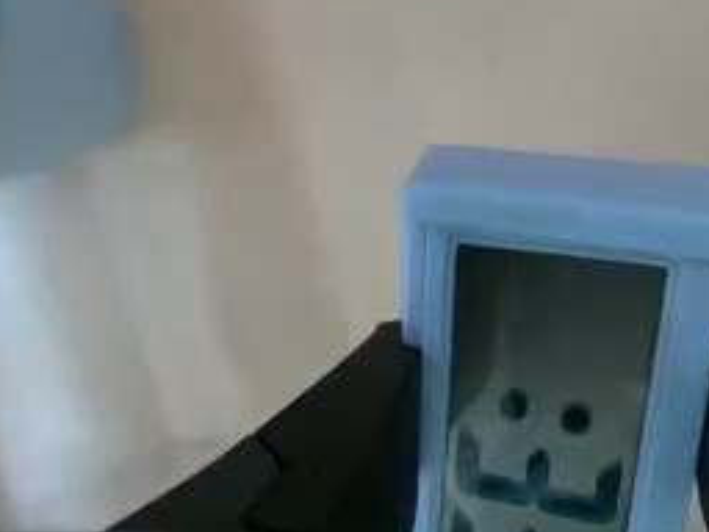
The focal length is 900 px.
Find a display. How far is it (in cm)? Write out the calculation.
Location: (555, 311)
Opposite edges: (450, 420), (637, 442)
Apparent size = sqrt((637 - 450)**2 + (442 - 420)**2) = 188 px
True size ~ 2.1 cm
Distance from the camera = focal length * true size / apparent size = 900 * 2.1 / 188 = 10.1 cm
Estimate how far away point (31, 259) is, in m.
0.36
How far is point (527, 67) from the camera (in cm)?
25.8
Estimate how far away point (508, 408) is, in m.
0.10
